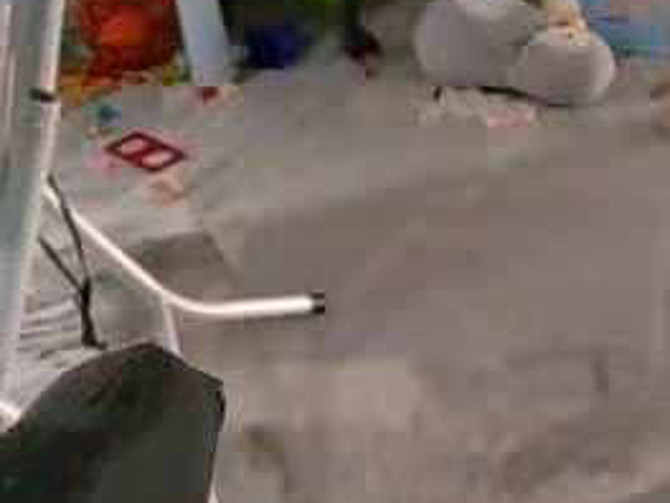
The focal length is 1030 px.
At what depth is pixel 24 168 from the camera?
0.70 m

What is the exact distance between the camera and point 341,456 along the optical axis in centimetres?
113.2

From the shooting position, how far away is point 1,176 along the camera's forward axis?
718mm

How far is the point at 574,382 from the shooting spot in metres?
1.17

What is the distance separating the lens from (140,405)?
3.36 inches

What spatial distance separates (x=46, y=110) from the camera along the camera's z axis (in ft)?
2.26

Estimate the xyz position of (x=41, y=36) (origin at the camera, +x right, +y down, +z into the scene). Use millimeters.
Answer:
(-180, -131, 682)

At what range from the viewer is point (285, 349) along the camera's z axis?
1297mm

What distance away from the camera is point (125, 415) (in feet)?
0.27

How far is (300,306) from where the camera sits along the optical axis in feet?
4.32
